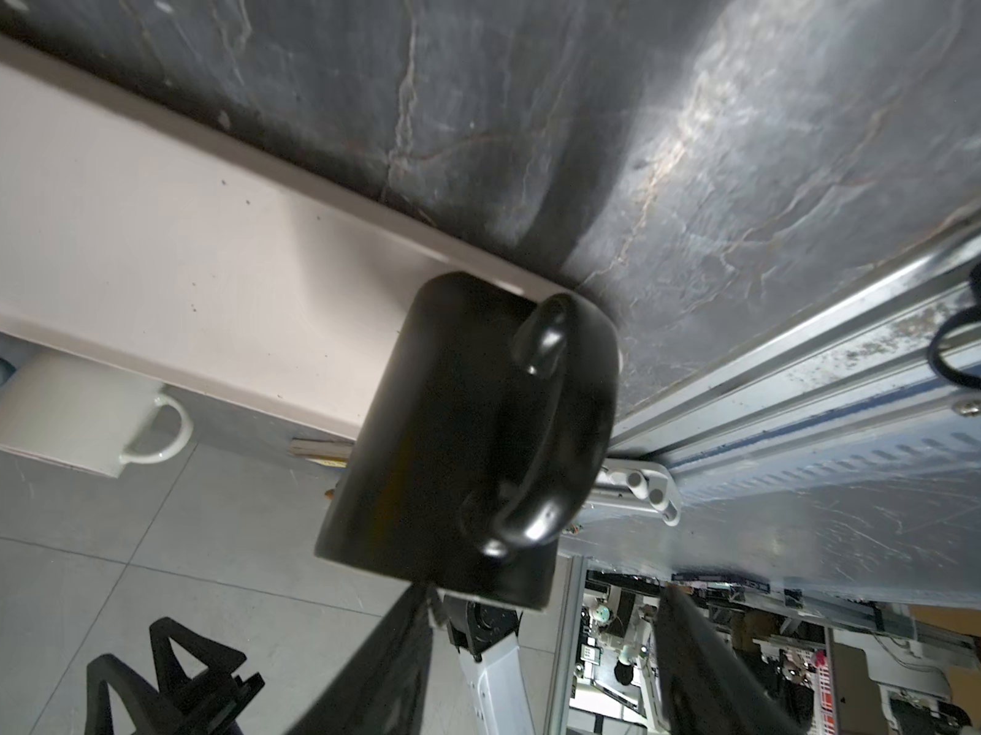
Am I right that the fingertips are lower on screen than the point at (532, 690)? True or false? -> False
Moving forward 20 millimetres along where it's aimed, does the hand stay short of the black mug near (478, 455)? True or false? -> True
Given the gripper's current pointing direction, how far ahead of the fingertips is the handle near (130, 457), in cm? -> 19.9 centimetres
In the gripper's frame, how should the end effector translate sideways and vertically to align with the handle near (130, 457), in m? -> Left: 0.335 metres and down: 0.119 metres
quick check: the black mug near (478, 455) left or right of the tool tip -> Left
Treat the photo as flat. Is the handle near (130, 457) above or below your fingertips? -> Above
